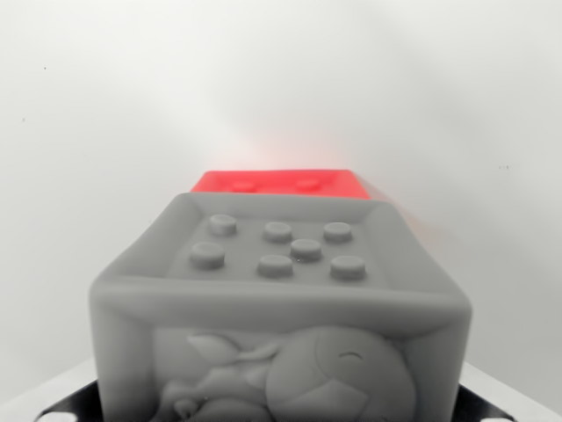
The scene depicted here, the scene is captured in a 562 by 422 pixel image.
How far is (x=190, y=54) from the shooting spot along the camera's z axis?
155mm

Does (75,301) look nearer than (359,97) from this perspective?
No

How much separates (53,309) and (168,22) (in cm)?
12.1

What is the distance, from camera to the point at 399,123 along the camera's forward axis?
0.531 feet

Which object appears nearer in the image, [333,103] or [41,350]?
[333,103]

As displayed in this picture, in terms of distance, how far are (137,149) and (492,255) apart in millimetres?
142

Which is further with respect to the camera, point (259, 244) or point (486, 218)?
point (486, 218)

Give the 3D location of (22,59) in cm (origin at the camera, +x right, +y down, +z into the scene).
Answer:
(-9.2, -5.3, 15.5)

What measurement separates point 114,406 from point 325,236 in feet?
0.164

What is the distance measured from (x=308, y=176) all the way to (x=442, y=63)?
61 millimetres

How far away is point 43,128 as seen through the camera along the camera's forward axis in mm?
162

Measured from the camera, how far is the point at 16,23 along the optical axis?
152 millimetres

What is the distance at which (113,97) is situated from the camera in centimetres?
15.9

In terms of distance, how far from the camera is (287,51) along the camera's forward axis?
0.155 metres

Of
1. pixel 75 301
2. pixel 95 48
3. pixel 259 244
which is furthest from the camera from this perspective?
pixel 75 301

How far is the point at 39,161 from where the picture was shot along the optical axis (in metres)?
0.165

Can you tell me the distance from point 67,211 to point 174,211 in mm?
92

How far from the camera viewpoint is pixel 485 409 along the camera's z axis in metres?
0.080

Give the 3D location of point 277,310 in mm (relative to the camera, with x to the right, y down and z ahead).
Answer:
(-2, 15, 68)

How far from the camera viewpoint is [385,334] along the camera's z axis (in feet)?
0.231

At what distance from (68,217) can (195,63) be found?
0.250ft

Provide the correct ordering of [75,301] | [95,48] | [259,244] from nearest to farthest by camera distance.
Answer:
1. [259,244]
2. [95,48]
3. [75,301]

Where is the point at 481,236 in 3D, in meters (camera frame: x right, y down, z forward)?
(0.075, 0.009, 0.174)
